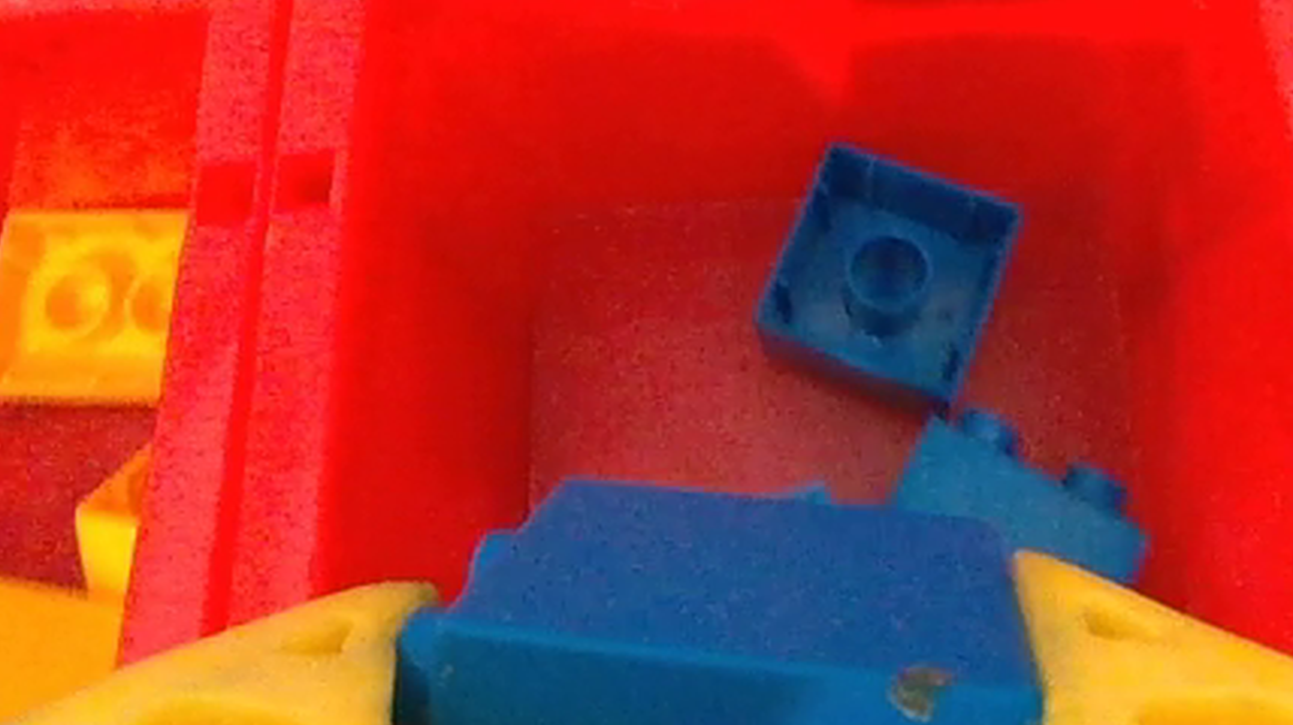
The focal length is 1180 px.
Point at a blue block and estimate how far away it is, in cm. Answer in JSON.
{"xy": [753, 714], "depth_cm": 6.8}
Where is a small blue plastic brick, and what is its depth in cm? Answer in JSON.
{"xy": [889, 270], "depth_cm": 18.1}
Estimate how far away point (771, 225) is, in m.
0.20
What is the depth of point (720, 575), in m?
0.08
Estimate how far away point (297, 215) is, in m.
0.13
